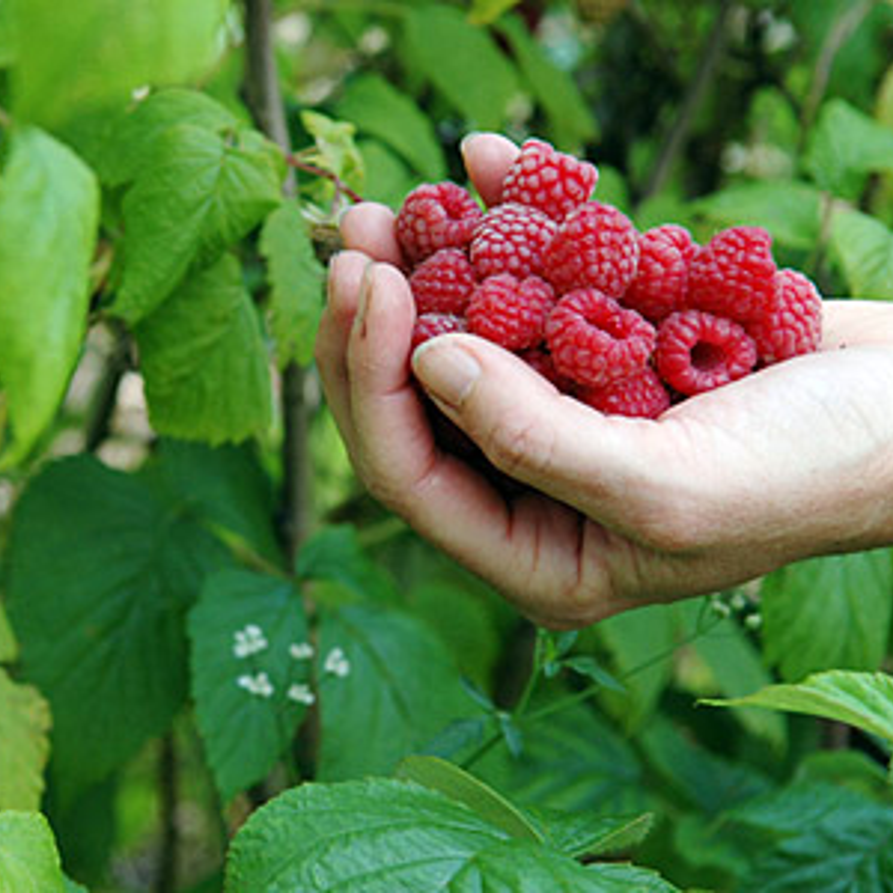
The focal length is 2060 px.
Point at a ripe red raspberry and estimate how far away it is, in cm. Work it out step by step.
Position in the image: (596, 340)
Endpoints: (546, 322), (647, 358)
Size in pixels = sqrt((647 - 546)**2 + (358 - 322)**2) = 107 px
Actual size ~ 2.2 cm
Distance = focal length * actual size / size in pixels = 2060 * 2.2 / 107 = 42.4 cm
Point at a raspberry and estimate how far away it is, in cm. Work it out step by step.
Position in the image: (703, 352)
Endpoints: (659, 349), (754, 352)
Size in pixels = sqrt((754 - 659)**2 + (352 - 349)**2) = 95 px
Actual size ~ 2.1 cm
Distance = focal length * actual size / size in pixels = 2060 * 2.1 / 95 = 45.5 cm
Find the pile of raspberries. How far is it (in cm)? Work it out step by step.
Position in the image: (599, 290)
Endpoints: (397, 233), (817, 346)
Size in pixels = sqrt((817 - 397)**2 + (346 - 233)**2) = 435 px
Actual size ~ 9.5 cm
Distance = focal length * actual size / size in pixels = 2060 * 9.5 / 435 = 45.0 cm
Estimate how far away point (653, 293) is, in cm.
46.1
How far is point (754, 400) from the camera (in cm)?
43.2
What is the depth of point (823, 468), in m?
0.434
